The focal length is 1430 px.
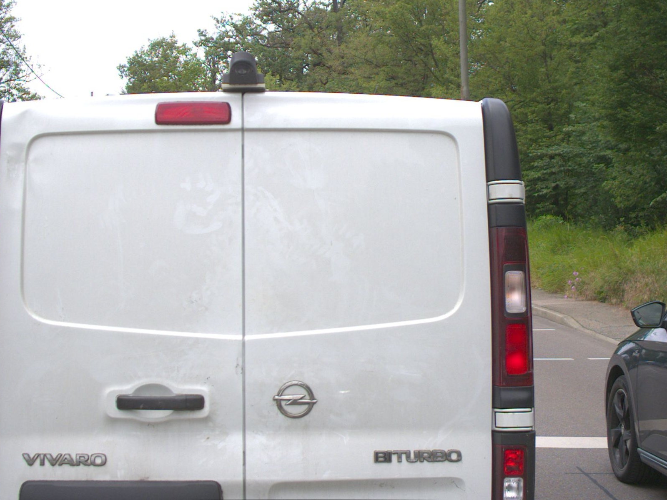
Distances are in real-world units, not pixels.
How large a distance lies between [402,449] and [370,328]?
1.24 ft

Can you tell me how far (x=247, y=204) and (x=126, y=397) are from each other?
68 centimetres

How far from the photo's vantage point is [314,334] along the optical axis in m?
4.29

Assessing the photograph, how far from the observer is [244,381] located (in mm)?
4240

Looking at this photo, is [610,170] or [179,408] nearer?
[179,408]

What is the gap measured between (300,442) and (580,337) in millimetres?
15137

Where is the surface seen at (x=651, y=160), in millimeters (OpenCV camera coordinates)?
(7347, -2059, 33147)

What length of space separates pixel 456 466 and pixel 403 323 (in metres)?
0.46

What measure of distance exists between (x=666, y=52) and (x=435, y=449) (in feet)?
96.1

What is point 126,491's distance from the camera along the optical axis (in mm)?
4258

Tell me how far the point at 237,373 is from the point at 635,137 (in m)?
30.2

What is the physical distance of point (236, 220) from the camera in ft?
14.2

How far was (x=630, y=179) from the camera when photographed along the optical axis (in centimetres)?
3680

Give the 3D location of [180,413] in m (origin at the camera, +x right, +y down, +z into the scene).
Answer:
(-0.45, 0.48, 4.24)

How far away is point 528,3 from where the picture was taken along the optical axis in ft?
136

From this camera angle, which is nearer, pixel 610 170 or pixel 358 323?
pixel 358 323

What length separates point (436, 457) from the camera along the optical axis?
169 inches

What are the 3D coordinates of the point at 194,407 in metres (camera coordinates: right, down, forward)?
(-0.42, 0.47, 4.27)

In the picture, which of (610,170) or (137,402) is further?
(610,170)

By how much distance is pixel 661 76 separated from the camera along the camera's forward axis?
3226 centimetres

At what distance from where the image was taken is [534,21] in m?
40.9
